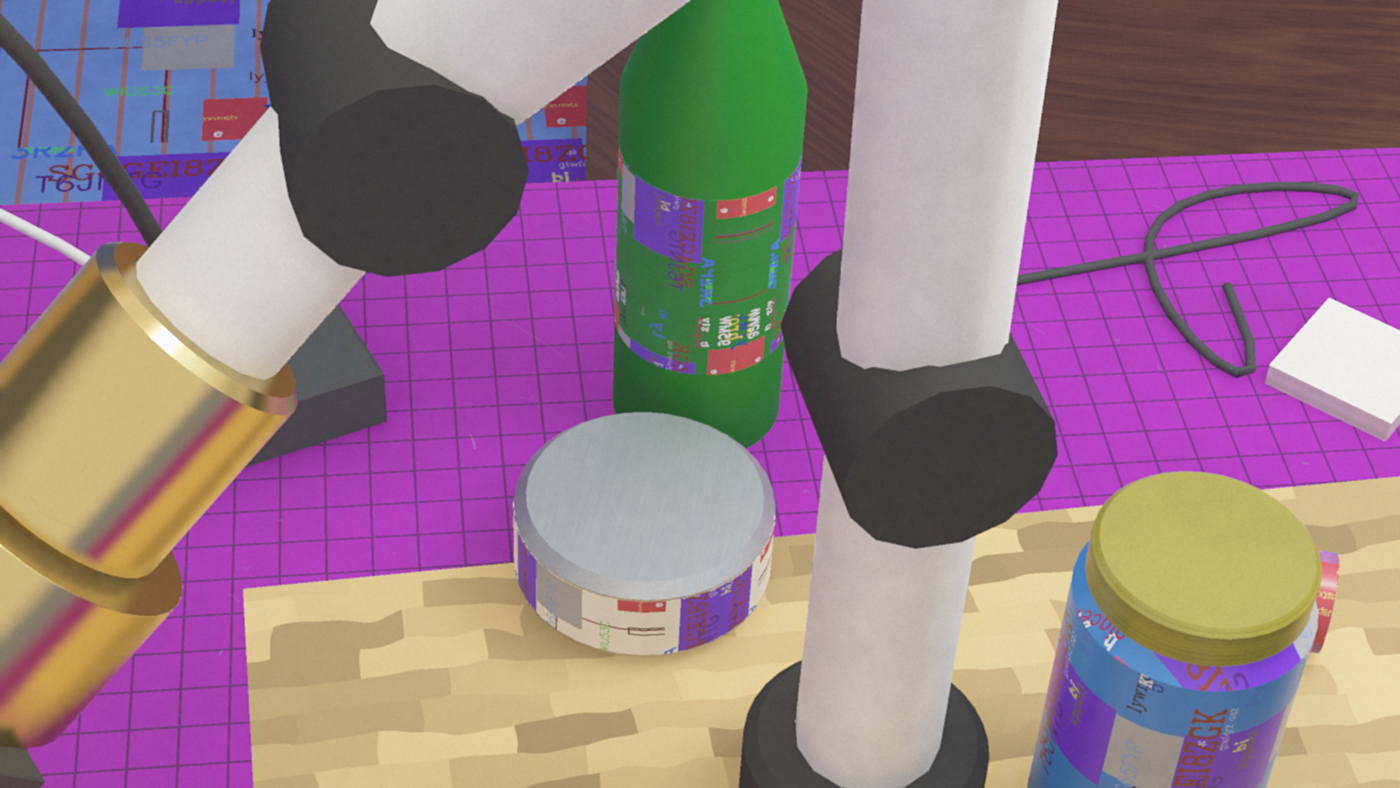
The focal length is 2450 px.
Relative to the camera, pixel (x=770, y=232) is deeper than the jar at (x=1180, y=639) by 15.0 cm.
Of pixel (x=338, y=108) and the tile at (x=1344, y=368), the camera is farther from the tile at (x=1344, y=368).
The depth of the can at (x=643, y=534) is 78.0 cm.
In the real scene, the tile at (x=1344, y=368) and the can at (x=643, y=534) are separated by 28.2 cm, point to point.
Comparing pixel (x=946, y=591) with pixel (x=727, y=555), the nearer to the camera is pixel (x=946, y=591).
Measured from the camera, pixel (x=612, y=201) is 96.0 cm away.
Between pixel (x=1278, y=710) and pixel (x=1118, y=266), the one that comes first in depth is pixel (x=1278, y=710).
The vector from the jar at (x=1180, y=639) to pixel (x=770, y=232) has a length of 21.7 cm.
